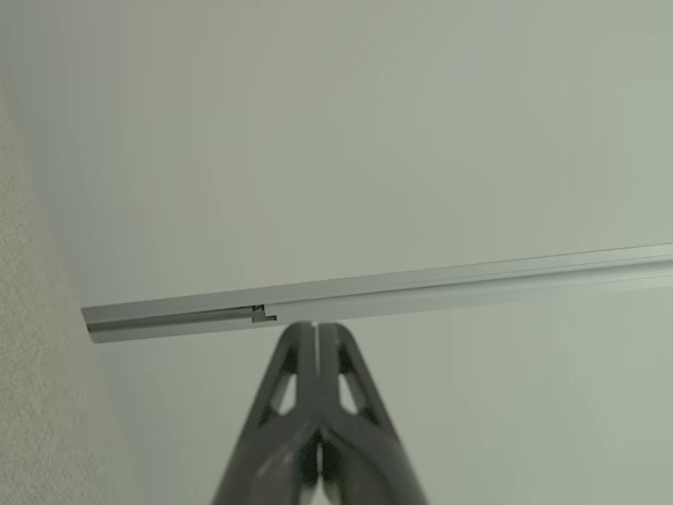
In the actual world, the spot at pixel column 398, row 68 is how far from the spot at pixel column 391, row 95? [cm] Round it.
3 cm.
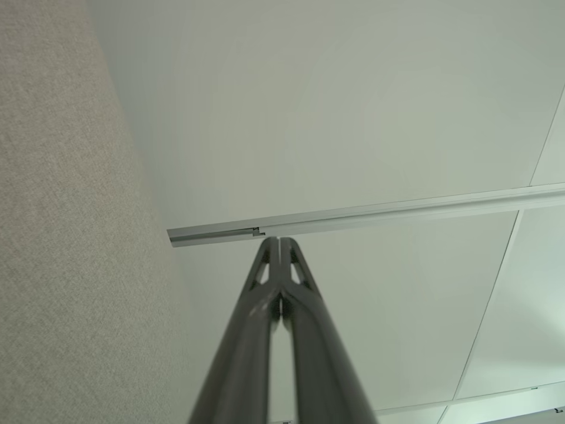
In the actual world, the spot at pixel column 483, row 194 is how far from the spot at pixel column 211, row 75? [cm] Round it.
75 cm.
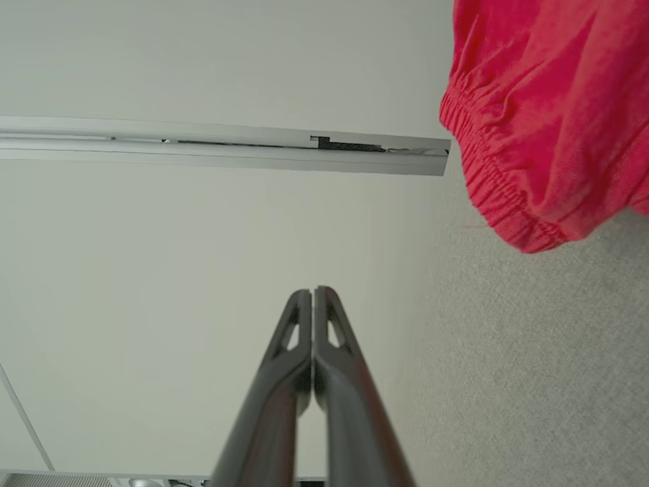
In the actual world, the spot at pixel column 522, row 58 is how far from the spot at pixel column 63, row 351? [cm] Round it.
104 cm.
